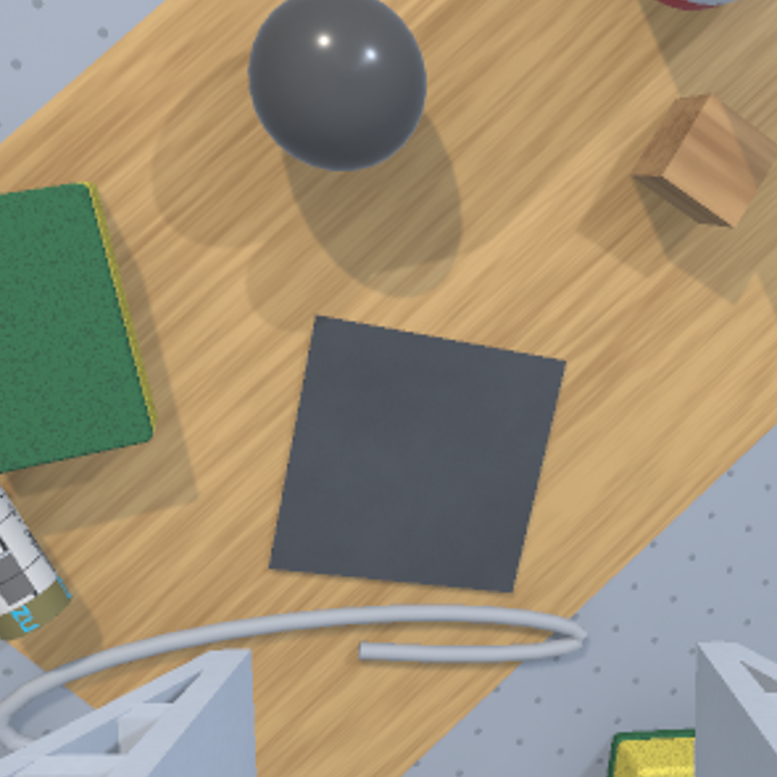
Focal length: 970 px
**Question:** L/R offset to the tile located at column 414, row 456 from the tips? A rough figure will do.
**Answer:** 3 centimeters to the left.

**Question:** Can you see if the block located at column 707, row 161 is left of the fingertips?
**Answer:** no

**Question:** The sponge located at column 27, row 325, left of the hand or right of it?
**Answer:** For the sponge located at column 27, row 325, it's left.

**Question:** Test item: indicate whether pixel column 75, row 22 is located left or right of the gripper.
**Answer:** Easy: left.

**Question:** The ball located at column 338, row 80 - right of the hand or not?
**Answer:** no

